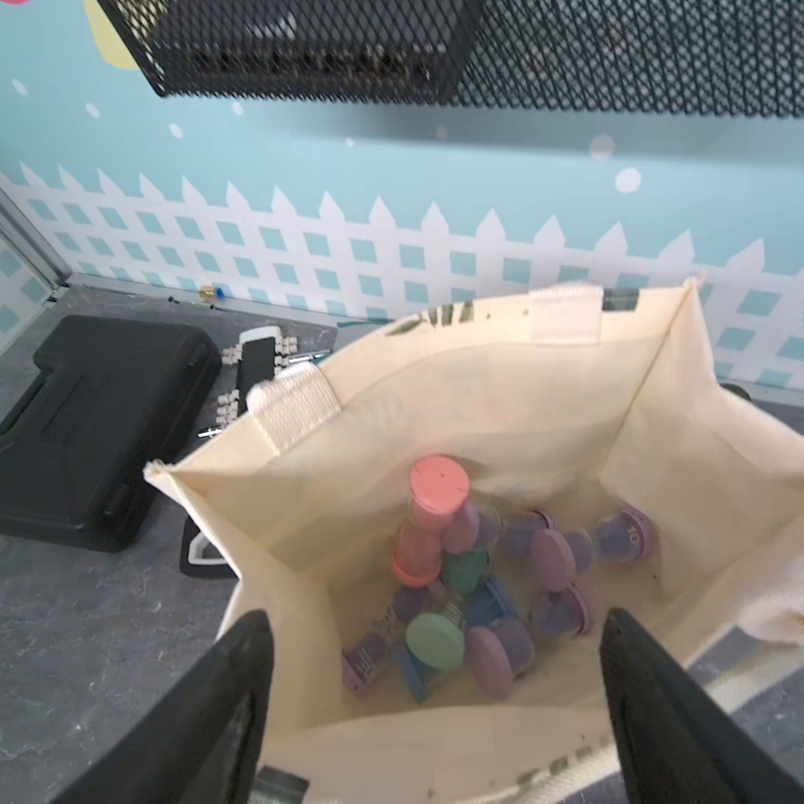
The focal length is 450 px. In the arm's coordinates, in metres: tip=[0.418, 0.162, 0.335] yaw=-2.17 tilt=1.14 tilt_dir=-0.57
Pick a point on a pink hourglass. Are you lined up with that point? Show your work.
Pink hourglass: pixel (429, 521)
Going straight down, the gripper lands at: (466, 742)
Error right in the image ≈ -0.021 m
Error up in the image ≈ 0.115 m
Image right, in the arm's axes = (cos(yaw), sin(yaw)) = (cos(-2.17), sin(-2.17)) = (-0.564, -0.826)
Image up, in the arm's axes = (-sin(yaw), cos(yaw)) = (0.826, -0.564)
Move = error right × image right + error up × image up = -0.021 × (-0.564, -0.826) + 0.115 × (0.826, -0.564) = (0.107, -0.048) m
Target = tip + move = (0.418, 0.162) + (0.107, -0.048) = (0.525, 0.114) m
Distance to move = √(0.107² + (-0.048)²) = 0.117 m
Lined up (within 0.02 m)? 0.117 ≥ 0.02, so no
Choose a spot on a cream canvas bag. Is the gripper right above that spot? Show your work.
Cream canvas bag: pixel (711, 488)
Going straight down, the gripper lands at: (466, 742)
Error right in the image ≈ 0.142 m
Error up in the image ≈ 0.099 m
Image right, in the arm's axes = (cos(yaw), sin(yaw)) = (cos(-2.17), sin(-2.17)) = (-0.564, -0.826)
Image up, in the arm's axes = (-sin(yaw), cos(yaw)) = (0.826, -0.564)
Move = error right × image right + error up × image up = 0.142 × (-0.564, -0.826) + 0.099 × (0.826, -0.564) = (0.002, -0.173) m
Target = tip + move = (0.418, 0.162) + (0.002, -0.173) = (0.420, -0.011) m
Distance to move = √(0.002² + (-0.173)²) = 0.173 m
Lined up (within 0.02 m)? 0.173 ≥ 0.02, so no
